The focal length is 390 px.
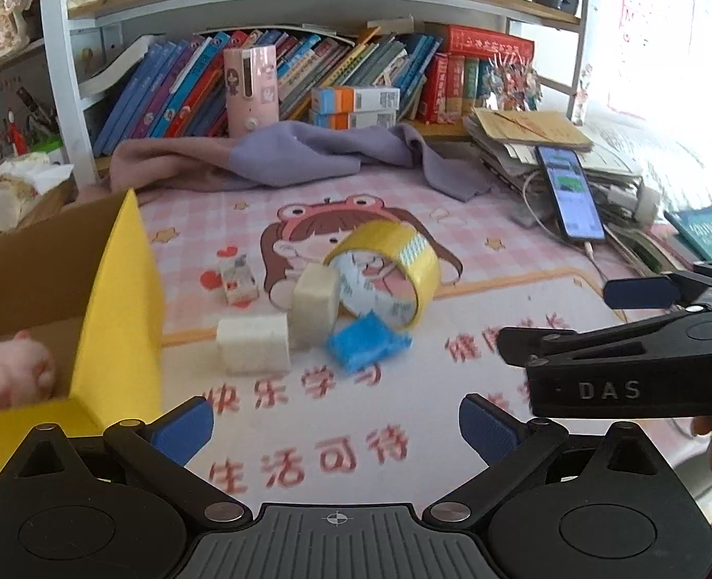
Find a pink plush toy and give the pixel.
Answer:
(0, 370)

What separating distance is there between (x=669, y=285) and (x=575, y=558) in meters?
0.189

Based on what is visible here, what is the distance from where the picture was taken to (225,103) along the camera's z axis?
58.7 centimetres

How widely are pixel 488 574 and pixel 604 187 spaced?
59.2 cm

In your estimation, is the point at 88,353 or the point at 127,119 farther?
the point at 127,119

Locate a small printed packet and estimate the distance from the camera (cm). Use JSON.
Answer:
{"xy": [240, 281], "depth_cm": 35.0}

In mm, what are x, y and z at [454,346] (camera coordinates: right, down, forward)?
(83, 47, 318)

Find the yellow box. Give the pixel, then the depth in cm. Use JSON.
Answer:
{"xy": [126, 312], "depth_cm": 22.0}

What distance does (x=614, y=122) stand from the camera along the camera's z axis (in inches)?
36.95

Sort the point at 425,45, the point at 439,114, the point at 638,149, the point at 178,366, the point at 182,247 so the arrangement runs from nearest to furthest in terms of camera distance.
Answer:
the point at 178,366, the point at 182,247, the point at 425,45, the point at 439,114, the point at 638,149

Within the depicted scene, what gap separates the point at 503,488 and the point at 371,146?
57.2 cm

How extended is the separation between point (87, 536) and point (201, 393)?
239 mm

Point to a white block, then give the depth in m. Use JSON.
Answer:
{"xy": [255, 344], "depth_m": 0.264}

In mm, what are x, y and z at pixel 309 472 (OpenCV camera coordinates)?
(-29, 117, 227)

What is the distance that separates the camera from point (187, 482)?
0.212 feet

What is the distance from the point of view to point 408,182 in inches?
22.42

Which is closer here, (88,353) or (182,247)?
(88,353)

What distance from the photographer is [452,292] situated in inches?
14.70

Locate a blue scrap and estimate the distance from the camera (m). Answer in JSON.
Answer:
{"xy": [366, 344], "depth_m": 0.294}

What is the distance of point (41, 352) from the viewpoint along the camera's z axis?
23.2cm

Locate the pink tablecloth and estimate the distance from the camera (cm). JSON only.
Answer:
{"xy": [517, 259], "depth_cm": 42.5}

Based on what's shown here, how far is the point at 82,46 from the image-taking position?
46.5 cm

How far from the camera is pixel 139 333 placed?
239 mm
